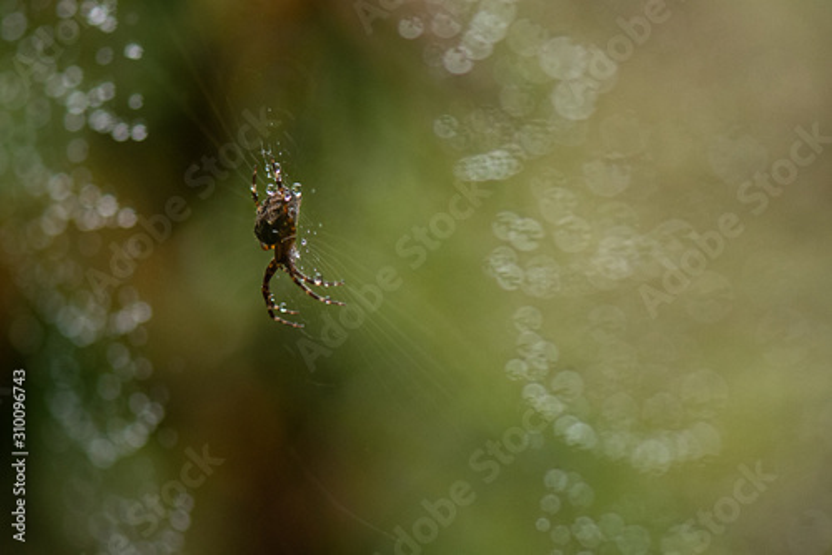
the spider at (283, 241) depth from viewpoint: 159 mm
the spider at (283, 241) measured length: 21 mm
